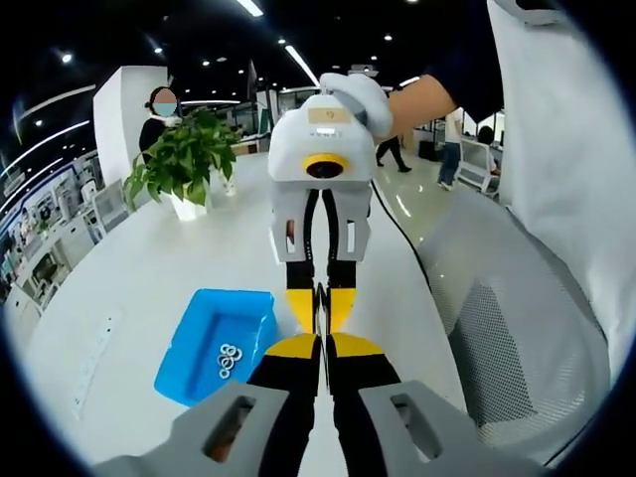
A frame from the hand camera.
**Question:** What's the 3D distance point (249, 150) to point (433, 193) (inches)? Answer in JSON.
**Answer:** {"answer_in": 107.8}

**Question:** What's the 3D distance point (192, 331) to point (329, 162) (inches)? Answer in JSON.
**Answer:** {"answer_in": 10.6}

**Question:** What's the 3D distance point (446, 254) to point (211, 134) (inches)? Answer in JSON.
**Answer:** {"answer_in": 25.2}

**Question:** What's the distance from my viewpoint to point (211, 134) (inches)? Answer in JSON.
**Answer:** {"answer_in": 18.9}

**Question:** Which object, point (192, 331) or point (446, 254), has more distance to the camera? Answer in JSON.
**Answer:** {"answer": "point (446, 254)"}

